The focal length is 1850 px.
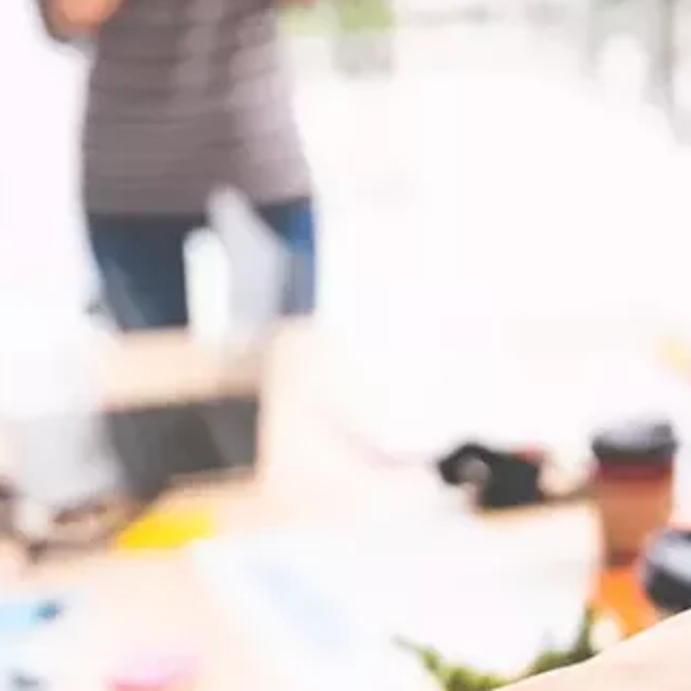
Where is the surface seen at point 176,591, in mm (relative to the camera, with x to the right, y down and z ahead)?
(-143, 209, 1582)

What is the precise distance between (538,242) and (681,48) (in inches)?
50.4

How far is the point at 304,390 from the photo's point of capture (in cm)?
217

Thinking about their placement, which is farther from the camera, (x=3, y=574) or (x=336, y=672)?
(x=3, y=574)

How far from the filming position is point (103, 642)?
149 centimetres

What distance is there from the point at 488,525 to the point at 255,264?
34.1 inches

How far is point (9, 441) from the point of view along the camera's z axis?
2027mm

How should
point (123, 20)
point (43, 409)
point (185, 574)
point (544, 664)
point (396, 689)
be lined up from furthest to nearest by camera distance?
point (123, 20), point (43, 409), point (185, 574), point (396, 689), point (544, 664)

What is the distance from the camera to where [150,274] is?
2.85 meters

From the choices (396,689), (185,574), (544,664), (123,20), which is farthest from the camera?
(123,20)

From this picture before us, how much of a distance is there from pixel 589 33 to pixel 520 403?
5192mm

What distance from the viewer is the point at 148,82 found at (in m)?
2.84

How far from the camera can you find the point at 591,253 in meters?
5.05

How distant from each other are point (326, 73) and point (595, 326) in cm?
424

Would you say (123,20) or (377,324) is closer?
(377,324)

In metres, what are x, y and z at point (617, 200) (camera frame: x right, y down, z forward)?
(0.82, -0.44, 5.56)

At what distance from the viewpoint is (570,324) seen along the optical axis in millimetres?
2325

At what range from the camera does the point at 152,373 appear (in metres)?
2.27

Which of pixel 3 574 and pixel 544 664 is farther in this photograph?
pixel 3 574

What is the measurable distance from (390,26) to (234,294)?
159 inches

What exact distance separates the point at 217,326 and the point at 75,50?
0.73 metres

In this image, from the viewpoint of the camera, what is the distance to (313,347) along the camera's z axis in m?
2.37

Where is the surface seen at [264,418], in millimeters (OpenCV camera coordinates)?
(-89, 81, 2064)
